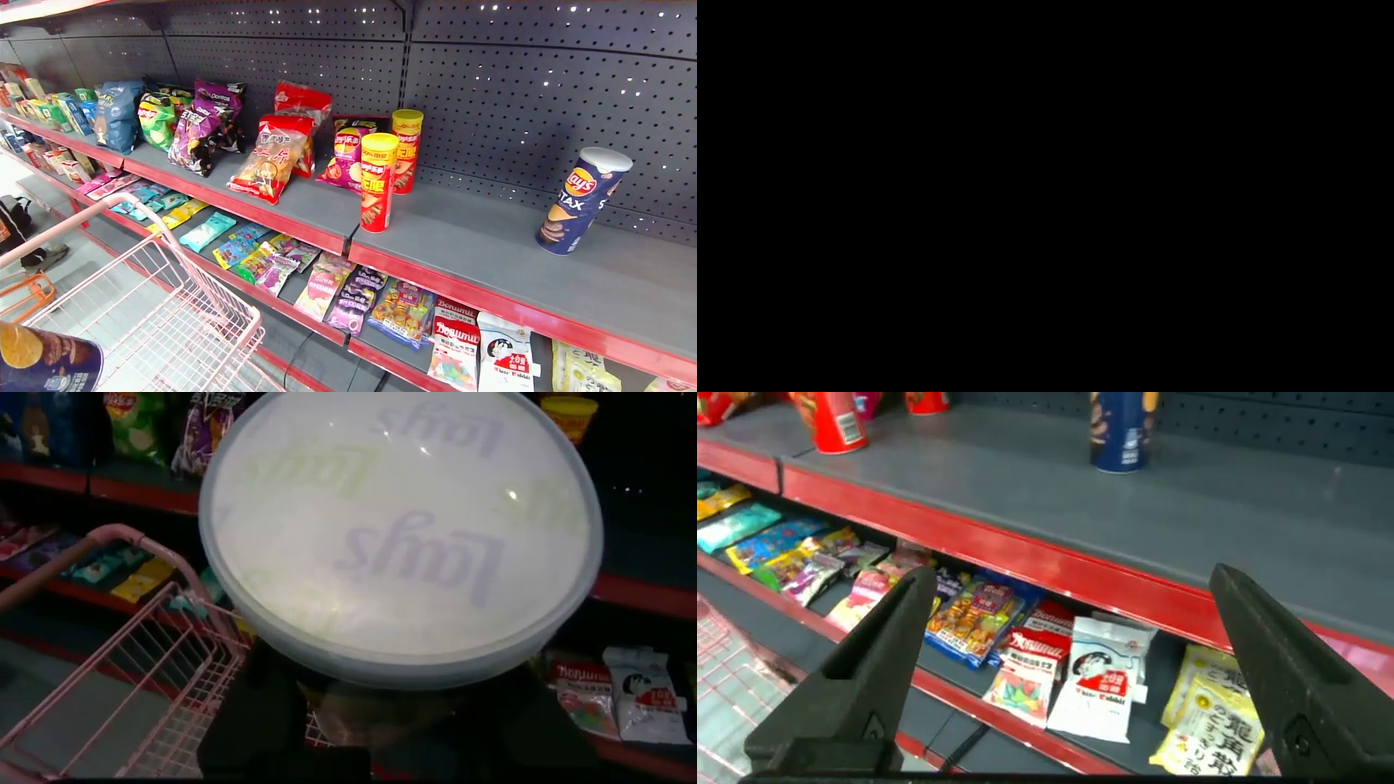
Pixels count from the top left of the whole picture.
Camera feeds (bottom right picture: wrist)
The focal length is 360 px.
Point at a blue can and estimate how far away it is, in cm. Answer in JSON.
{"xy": [1120, 431], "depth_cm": 37.4}
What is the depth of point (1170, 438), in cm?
48.7
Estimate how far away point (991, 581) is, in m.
0.83
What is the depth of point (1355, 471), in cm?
41.0
